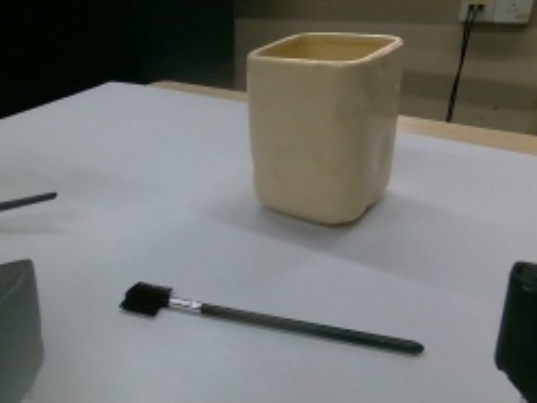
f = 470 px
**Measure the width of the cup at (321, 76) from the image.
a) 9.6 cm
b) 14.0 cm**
a

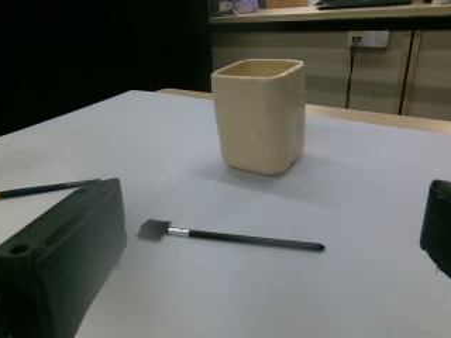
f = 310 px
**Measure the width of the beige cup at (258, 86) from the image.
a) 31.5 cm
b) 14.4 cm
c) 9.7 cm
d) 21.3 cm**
c

